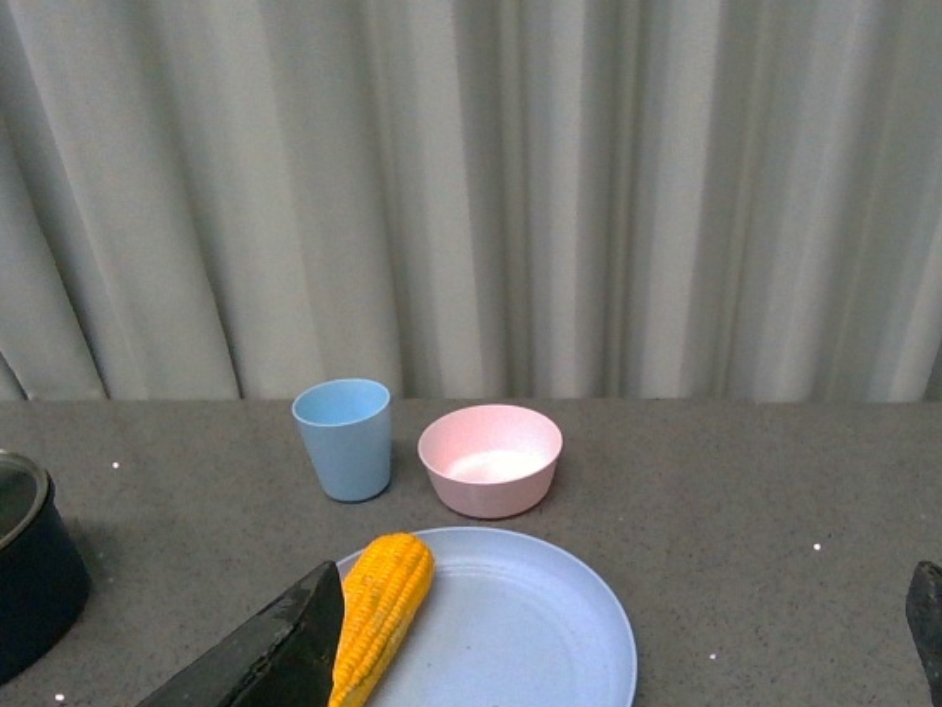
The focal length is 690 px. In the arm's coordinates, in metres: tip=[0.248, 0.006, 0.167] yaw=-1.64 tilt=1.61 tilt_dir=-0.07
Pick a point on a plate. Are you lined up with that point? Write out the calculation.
Plate: at (503, 678)
Spot straight below the gripper: below the image
Gap right in the image ≈ -0.044 m
Gap up in the image ≈ 0.217 m
Image right, in the arm's axes = (cos(yaw), sin(yaw)) = (cos(-1.64), sin(-1.64)) = (-0.069, -0.998)
Image up, in the arm's axes = (-sin(yaw), cos(yaw)) = (0.998, -0.069)
Move = gap right * image right + gap up * image up = -0.044 * (-0.069, -0.998) + 0.217 * (0.998, -0.069) = (0.220, 0.029) m
New position = tip + move = (0.248, 0.006) + (0.220, 0.029) = (0.468, 0.035) m
Distance to move = sqrt(0.220^2 + 0.029^2) = 0.222 m
Lined up (within 0.02 m)? 0.222 >= 0.02, so no
